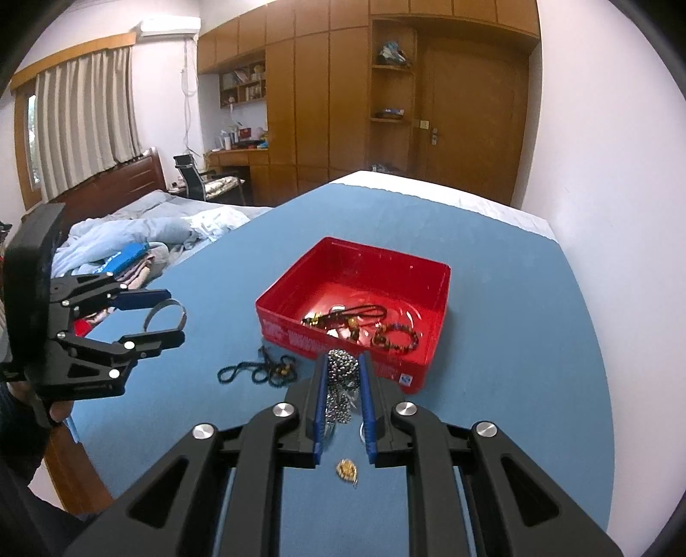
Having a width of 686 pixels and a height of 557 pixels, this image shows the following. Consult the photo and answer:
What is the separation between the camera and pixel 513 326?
0.414m

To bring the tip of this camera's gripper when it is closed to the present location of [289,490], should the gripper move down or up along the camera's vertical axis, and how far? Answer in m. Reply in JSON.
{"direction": "down", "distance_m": 0.175}

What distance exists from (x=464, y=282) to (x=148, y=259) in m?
1.328

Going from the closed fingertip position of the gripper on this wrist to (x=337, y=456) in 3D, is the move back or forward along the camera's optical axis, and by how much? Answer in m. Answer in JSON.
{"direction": "forward", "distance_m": 0.124}

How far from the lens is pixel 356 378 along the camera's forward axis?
11.9cm

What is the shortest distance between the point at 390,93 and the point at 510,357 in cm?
237.3

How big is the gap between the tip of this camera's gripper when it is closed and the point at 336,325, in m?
0.281

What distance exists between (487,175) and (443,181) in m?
0.470

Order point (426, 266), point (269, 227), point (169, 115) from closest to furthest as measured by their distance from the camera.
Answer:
point (426, 266) < point (269, 227) < point (169, 115)

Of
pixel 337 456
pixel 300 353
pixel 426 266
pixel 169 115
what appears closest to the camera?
pixel 337 456

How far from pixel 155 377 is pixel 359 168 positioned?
224.1 cm

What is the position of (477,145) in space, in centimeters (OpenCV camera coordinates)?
(130.6, -143.2, 201.3)

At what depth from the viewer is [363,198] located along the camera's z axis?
2.971ft

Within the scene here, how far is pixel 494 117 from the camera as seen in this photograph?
175.7 cm

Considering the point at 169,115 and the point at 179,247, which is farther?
the point at 169,115

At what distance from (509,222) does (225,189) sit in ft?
7.648

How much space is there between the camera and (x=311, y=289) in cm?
48.4

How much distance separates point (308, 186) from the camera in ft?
8.095

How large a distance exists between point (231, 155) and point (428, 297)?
308.1 cm

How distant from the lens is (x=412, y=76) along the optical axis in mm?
1632

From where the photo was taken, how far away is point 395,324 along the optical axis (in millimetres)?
413

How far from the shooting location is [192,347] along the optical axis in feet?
1.202

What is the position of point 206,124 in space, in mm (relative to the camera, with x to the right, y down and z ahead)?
(-1800, -2213, 2589)

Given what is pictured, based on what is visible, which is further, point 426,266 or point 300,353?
point 426,266

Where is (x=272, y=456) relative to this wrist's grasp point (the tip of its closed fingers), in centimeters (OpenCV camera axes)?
(-2.0, 0.7, -7.1)

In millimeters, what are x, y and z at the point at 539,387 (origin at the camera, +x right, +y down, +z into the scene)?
(307, 148, 307)

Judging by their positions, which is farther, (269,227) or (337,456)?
(269,227)
